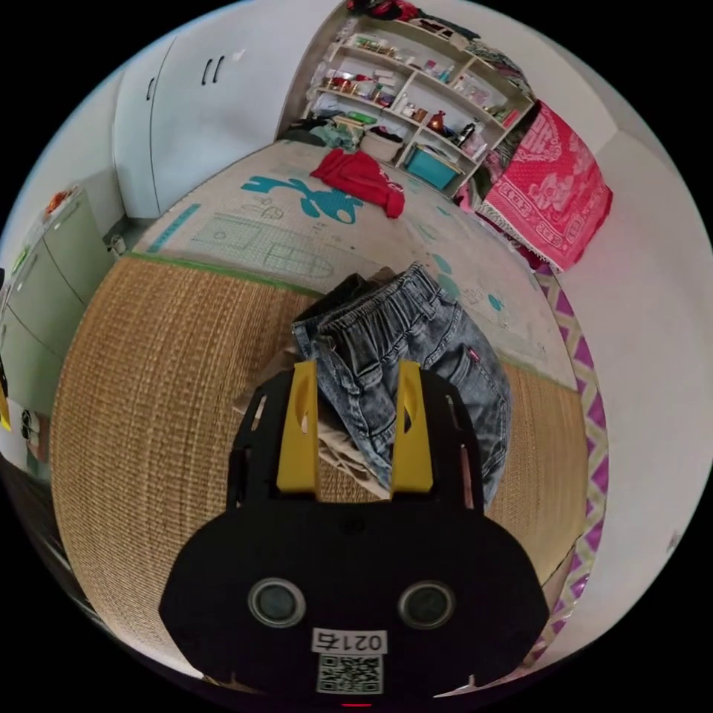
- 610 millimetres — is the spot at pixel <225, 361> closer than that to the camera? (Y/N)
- Y
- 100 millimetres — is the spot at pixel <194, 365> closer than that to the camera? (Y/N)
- N
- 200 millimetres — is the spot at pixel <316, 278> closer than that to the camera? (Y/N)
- N
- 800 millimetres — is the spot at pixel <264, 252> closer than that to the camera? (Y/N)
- Y
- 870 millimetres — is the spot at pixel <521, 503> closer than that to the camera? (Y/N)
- Y
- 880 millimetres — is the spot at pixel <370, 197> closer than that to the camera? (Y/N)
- Y
